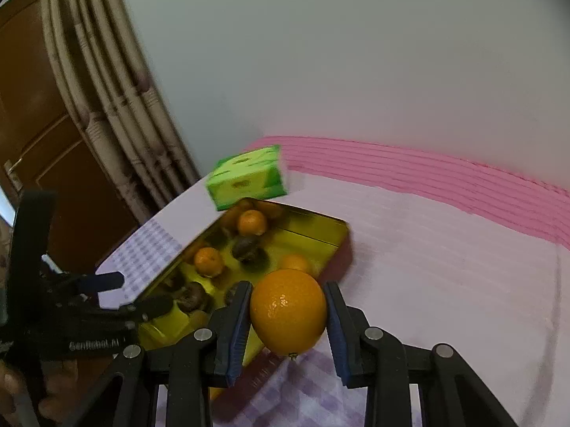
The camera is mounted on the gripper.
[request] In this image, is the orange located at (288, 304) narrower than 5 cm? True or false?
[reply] True
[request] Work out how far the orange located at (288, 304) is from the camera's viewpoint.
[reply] Looks like 9.5 cm.
